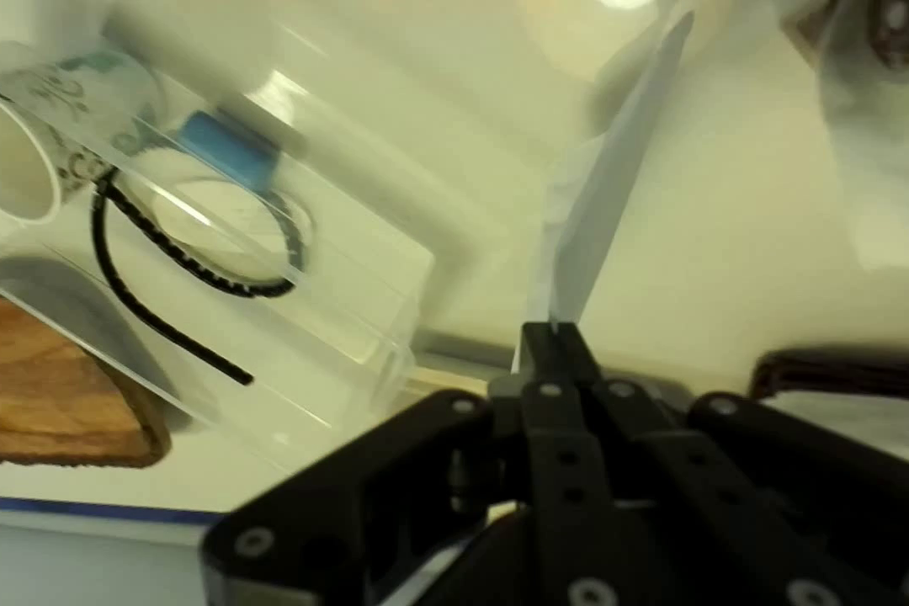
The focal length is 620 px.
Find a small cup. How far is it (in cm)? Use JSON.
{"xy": [18, 162], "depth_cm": 40.1}
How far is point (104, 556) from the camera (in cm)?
129.7
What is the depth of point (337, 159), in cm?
43.6
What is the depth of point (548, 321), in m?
0.17
